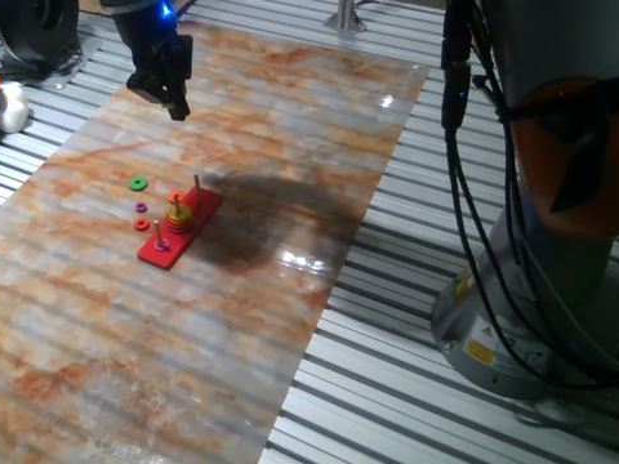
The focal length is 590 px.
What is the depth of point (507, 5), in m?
0.466
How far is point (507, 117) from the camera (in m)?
0.514
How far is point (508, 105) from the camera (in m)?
0.506
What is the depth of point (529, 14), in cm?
45.6
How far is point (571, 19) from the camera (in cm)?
44.1
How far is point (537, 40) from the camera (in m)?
0.461
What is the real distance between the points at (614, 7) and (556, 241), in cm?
19.2
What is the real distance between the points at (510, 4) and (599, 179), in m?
0.155
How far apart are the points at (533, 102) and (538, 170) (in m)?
0.057
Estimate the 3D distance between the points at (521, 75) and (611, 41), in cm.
6.6
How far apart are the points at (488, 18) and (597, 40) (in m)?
0.091
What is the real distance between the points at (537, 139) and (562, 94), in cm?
4.1
